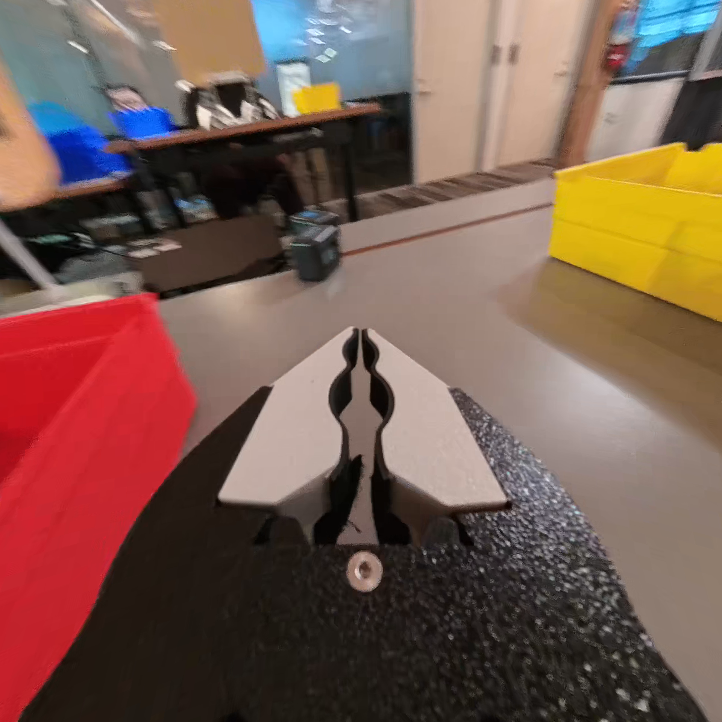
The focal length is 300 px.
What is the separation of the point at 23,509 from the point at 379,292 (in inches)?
14.21

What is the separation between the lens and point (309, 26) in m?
2.836

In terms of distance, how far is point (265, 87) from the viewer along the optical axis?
290.9 cm

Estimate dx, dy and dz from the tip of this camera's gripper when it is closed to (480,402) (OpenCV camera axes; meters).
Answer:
(0.095, 0.050, 0.093)

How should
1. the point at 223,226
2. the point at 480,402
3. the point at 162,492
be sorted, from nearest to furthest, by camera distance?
the point at 162,492
the point at 480,402
the point at 223,226

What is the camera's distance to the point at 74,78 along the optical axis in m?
2.510

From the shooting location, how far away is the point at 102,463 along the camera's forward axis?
15.4 centimetres

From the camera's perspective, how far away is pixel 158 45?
8.431 ft

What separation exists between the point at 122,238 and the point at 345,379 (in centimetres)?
424.7

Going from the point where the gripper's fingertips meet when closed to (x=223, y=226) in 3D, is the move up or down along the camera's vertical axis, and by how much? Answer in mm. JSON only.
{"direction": "up", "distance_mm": 224}

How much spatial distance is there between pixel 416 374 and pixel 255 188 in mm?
1863

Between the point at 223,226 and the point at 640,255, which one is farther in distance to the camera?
the point at 223,226

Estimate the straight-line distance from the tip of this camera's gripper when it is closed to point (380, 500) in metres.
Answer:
0.113

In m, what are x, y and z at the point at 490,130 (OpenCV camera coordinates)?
(1.633, -2.894, 3.806)

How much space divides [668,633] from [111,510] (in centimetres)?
26.9

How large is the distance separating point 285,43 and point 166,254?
365.0 centimetres

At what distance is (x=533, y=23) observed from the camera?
3.367 m

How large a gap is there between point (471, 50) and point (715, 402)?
4752mm

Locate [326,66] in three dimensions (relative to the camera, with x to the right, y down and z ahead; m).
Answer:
(-0.349, -2.955, 3.039)

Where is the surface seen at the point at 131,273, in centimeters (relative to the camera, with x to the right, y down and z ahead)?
(-43.1, -16.5, 56.9)

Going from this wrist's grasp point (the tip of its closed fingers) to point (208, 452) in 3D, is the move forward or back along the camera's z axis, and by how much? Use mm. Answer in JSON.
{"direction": "back", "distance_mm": 78}

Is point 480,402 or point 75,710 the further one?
point 480,402

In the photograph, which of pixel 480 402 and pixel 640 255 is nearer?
pixel 480 402

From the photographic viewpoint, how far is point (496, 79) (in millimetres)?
3518

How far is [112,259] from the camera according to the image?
9.450ft

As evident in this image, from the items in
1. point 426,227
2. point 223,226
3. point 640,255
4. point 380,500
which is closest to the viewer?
point 380,500

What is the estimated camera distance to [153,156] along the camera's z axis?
1316 mm
